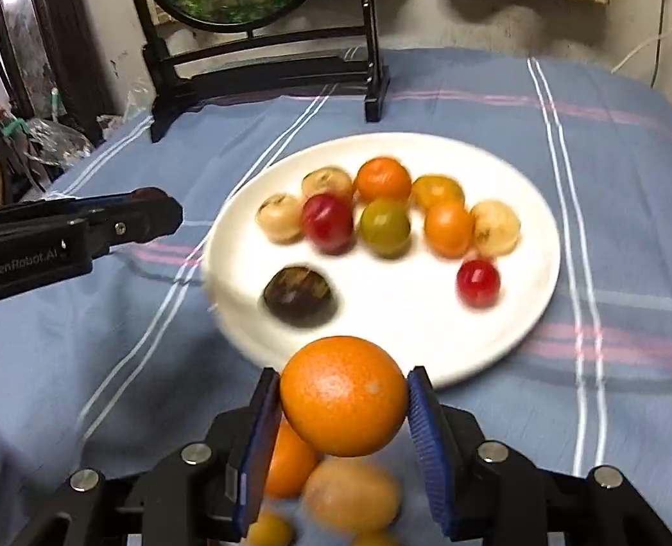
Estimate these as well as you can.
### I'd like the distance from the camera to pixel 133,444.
Around 21.6 cm

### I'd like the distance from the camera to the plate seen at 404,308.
Around 25.6 cm

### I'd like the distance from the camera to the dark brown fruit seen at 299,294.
Around 24.4 cm

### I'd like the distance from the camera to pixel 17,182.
Around 161.3 cm

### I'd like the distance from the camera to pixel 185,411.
Around 23.3 cm

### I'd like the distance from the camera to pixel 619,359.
Around 19.4 cm

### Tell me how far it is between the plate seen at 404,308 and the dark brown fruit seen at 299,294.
Around 6.9 cm

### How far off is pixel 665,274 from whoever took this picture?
Around 22.1 cm

